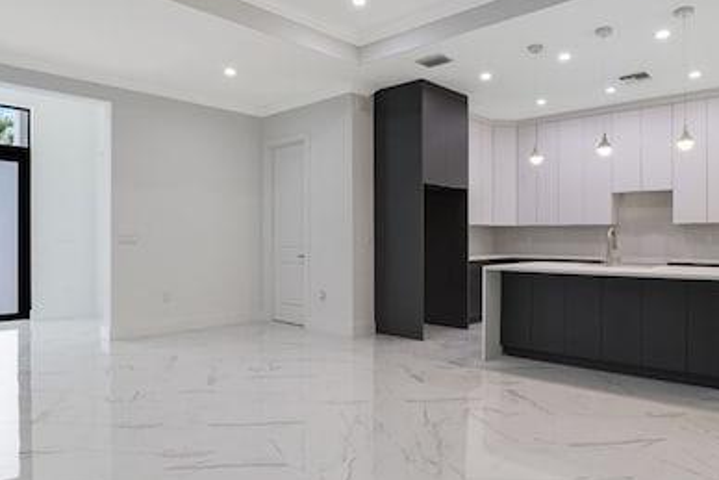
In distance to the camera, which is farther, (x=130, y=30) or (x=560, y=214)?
(x=560, y=214)

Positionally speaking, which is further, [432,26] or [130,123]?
[130,123]

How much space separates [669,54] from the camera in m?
4.89

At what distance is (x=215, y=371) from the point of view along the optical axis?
15.1 ft

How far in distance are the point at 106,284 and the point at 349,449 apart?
14.4ft

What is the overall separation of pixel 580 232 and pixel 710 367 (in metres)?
3.99

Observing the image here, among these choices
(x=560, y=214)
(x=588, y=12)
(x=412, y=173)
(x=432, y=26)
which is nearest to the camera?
(x=588, y=12)

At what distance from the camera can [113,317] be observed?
6.17 m

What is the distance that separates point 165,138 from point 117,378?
3.20 meters

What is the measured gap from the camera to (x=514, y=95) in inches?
254

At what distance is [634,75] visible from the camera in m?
5.55

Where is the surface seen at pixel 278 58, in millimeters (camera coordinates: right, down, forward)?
(-739, -1704, 5265)

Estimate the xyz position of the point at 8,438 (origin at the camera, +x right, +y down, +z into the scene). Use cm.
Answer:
(-193, 110, 318)

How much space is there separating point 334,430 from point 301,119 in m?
4.55

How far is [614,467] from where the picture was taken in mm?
2546

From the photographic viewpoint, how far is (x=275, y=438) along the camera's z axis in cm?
306

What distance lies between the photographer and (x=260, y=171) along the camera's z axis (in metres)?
7.51

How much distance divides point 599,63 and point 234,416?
4531 millimetres

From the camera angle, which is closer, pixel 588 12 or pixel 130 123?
pixel 588 12

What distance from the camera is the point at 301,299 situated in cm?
697

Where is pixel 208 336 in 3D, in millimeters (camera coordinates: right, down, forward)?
(-1666, 1081, 6281)

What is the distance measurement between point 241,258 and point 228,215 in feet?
1.89

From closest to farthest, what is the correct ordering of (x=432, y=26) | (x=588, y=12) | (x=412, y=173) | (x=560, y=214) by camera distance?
(x=588, y=12) → (x=432, y=26) → (x=412, y=173) → (x=560, y=214)
